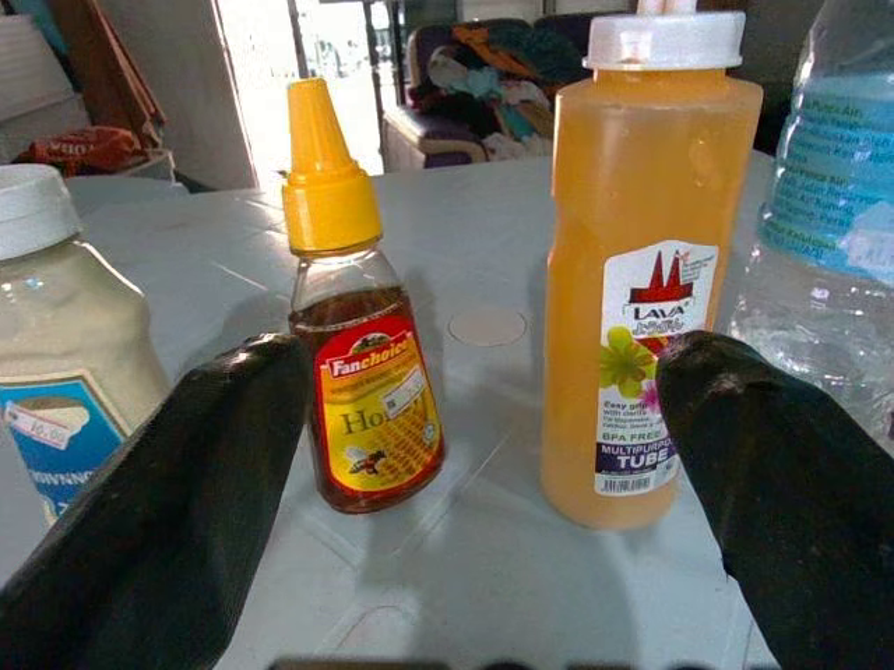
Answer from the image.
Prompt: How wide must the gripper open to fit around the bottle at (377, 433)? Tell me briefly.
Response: The bottle at (377, 433) is roughly 4.0cm across.

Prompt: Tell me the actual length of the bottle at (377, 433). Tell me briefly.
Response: Tip to tip, the bottle at (377, 433) measures about 16.3cm.

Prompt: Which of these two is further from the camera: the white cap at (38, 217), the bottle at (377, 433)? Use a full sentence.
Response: Of the pair the white cap at (38, 217) and the bottle at (377, 433), the one farther out is the bottle.

